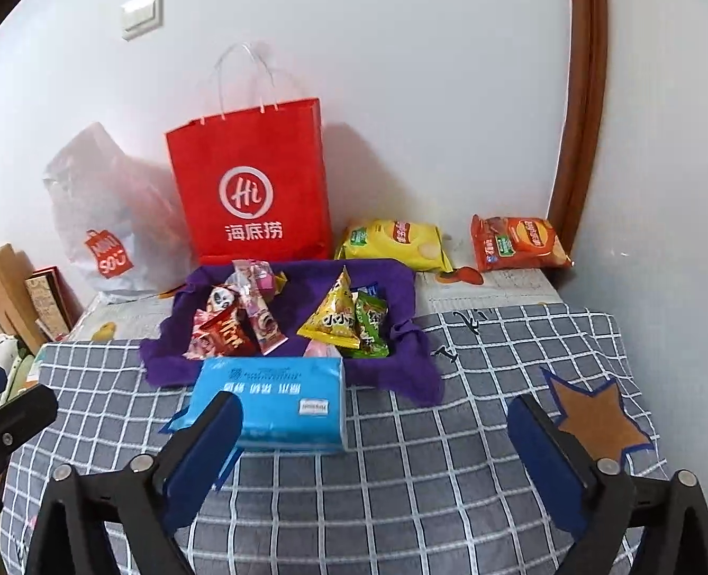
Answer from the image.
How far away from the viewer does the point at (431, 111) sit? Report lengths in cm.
48.9 centimetres
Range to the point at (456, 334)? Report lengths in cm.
40.6 centimetres
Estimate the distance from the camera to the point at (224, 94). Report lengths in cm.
45.3 centimetres
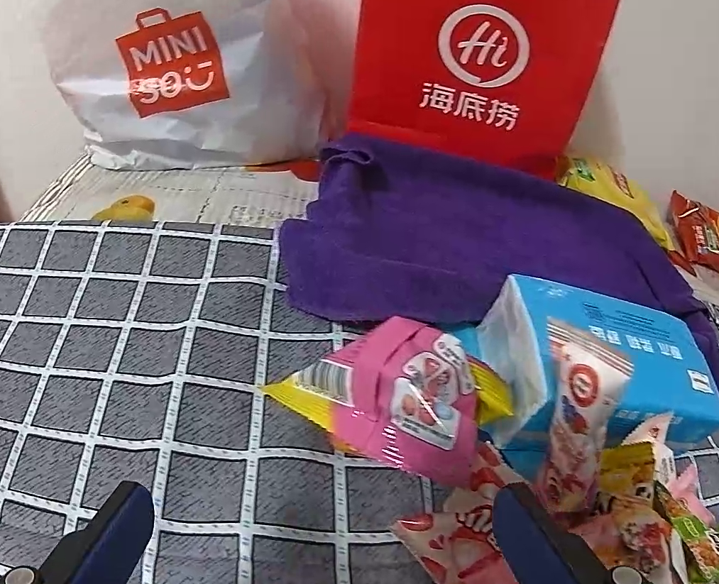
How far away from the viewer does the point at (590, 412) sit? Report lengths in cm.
12.9 centimetres
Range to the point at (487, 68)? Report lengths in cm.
36.0 centimetres
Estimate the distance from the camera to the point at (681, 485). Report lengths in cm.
18.1 centimetres
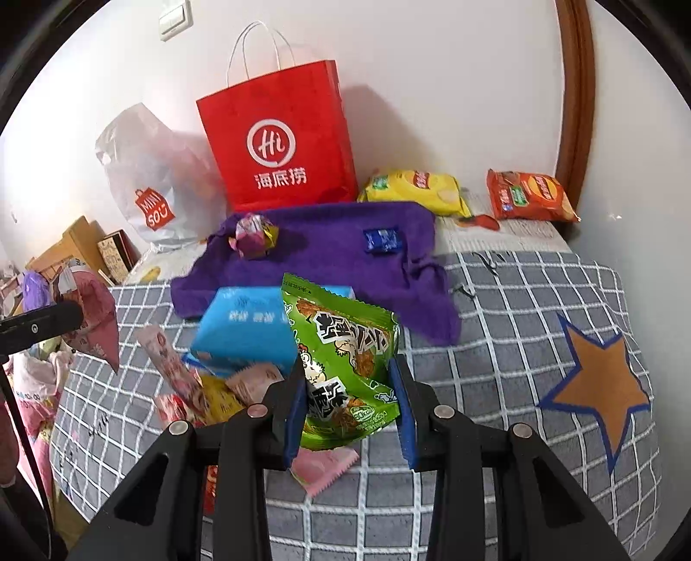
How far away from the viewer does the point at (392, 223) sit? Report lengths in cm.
39.1 centimetres
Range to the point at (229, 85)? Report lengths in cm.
36.2 centimetres
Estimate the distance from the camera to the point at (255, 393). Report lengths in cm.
20.6 centimetres
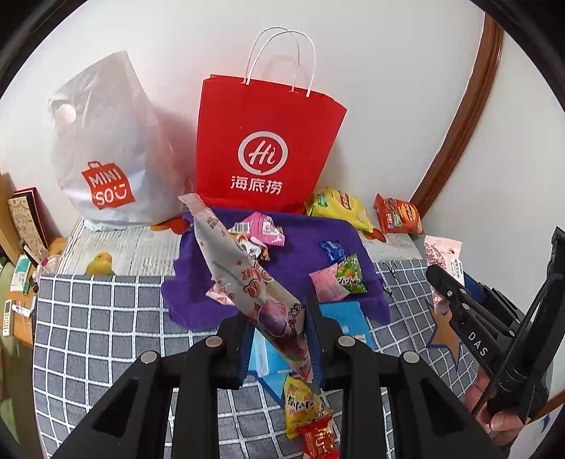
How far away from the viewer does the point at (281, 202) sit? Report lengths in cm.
42.1 centimetres
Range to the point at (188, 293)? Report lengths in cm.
26.7 centimetres
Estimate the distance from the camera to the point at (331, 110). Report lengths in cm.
28.6 centimetres
